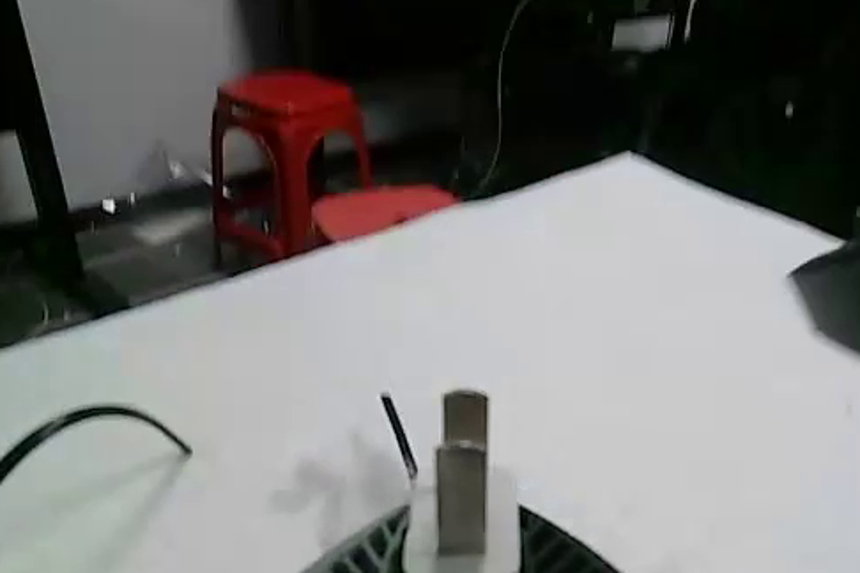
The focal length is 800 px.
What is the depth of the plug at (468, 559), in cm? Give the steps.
True size ≈ 1.5 cm
Edge pixels: (404, 559), (519, 559)
Size in the image = 519 − 404 = 115 px
Distance = focal length × true size / size in the image = 800 × 1.5 / 115 = 10.4 cm
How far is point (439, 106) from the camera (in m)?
2.325
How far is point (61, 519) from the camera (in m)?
0.314
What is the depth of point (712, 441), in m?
0.369
